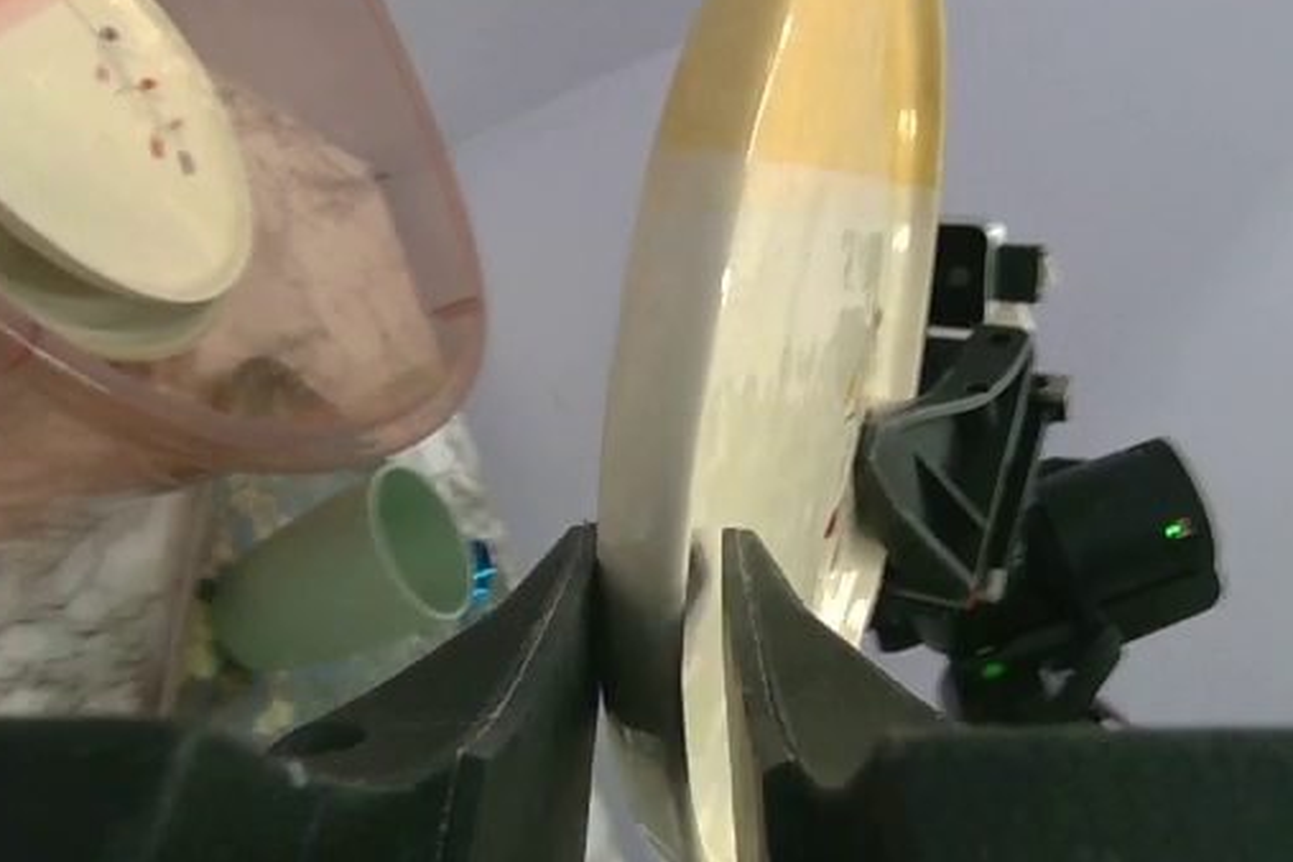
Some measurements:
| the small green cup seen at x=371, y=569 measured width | 69 mm |
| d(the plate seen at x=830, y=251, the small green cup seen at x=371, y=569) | 288 mm |
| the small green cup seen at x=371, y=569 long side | 119 mm |
